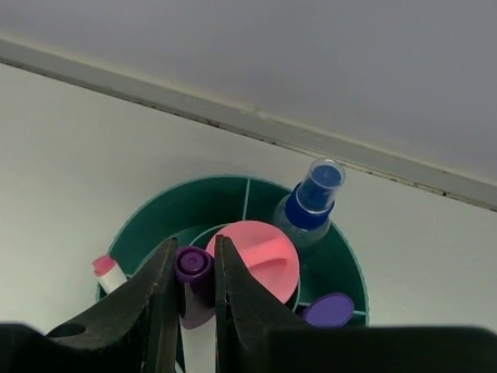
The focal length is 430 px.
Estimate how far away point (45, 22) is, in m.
0.405
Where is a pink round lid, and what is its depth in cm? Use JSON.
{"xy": [268, 251], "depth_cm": 18.1}
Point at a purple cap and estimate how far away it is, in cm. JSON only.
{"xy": [195, 278], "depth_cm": 12.3}
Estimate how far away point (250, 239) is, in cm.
18.9
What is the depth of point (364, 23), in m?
0.305
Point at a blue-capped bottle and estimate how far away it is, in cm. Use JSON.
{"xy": [301, 215], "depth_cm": 22.1}
